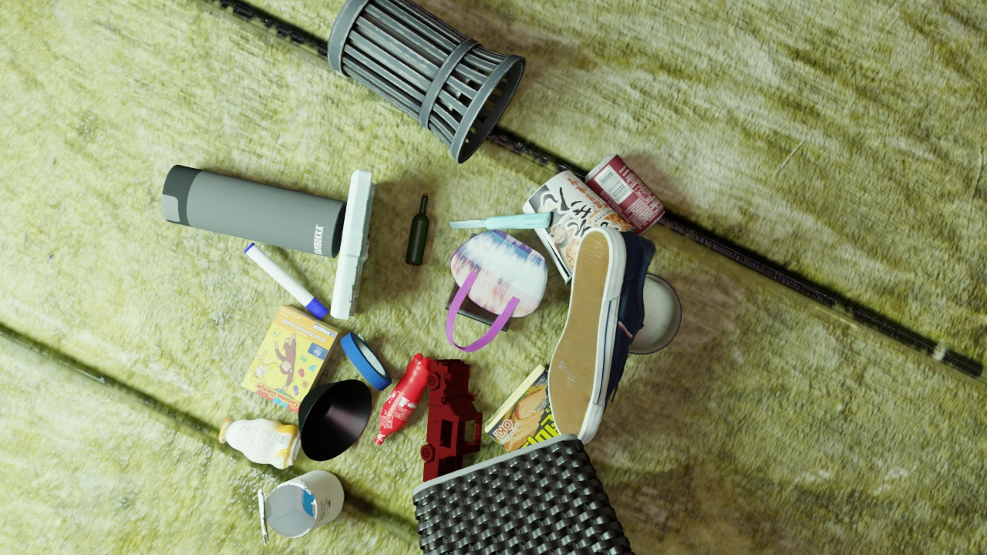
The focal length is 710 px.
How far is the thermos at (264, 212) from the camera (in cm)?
99.1
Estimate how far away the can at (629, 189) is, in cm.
101.3
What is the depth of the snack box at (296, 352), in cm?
101.1
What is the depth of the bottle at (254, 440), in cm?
99.7
